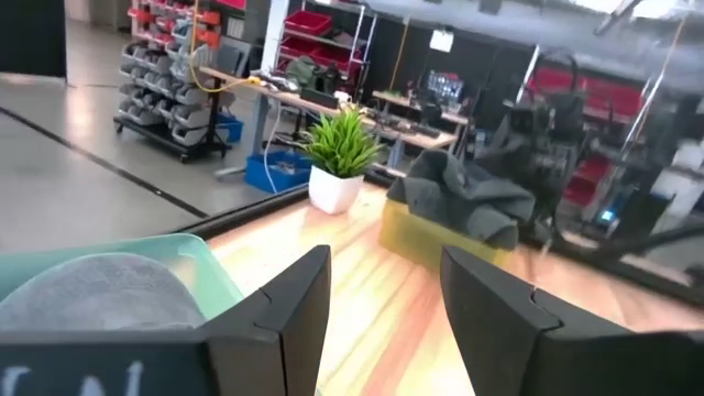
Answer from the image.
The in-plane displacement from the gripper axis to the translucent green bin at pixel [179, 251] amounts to 16.5 cm left and 9.3 cm down.
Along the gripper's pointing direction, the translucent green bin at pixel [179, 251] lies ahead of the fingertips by 18.2 cm.
